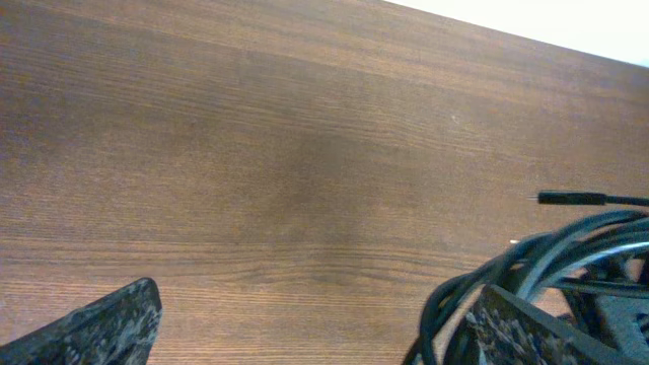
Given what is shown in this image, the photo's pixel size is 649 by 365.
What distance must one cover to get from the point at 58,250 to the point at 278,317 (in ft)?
0.65

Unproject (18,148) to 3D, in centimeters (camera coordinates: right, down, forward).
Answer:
(-28.2, -3.2, 29.9)

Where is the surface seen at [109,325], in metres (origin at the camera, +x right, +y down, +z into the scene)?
(-0.047, 0.031, 0.071)

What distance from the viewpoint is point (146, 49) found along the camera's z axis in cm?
37.0

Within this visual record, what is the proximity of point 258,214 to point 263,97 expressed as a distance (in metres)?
0.14

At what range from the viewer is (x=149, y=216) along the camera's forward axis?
308mm

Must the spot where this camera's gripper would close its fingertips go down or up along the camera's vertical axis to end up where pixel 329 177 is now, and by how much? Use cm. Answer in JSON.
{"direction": "up", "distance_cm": 4.0}

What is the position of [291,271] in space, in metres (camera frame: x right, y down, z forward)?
(-0.034, 0.087, 0.325)

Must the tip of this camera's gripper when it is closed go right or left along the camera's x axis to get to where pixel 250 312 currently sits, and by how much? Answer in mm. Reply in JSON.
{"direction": "left", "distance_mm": 68}

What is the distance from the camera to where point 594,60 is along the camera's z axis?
0.60m

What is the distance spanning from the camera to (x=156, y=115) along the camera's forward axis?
1.133 feet

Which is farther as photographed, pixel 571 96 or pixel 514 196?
pixel 571 96

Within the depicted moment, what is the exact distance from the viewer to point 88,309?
7.2 cm

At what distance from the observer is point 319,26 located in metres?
0.45

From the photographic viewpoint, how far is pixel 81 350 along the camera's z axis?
0.06 metres

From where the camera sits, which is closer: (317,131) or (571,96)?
(317,131)

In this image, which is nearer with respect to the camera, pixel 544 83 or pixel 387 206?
pixel 387 206

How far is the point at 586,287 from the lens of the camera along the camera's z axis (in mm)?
151

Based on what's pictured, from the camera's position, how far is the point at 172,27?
15.30 inches

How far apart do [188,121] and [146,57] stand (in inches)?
3.66

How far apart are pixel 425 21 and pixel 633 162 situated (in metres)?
0.40

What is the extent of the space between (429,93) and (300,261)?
0.29 meters

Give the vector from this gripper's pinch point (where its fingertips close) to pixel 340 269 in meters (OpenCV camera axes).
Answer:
(0.016, 0.054, 0.243)

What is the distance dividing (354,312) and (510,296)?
0.26 metres

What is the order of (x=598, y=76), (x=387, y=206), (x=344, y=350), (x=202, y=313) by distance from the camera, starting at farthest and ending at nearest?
(x=598, y=76) → (x=387, y=206) → (x=344, y=350) → (x=202, y=313)

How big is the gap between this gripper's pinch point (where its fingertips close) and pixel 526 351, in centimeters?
5.2

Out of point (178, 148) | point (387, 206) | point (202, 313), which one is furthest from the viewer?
point (387, 206)
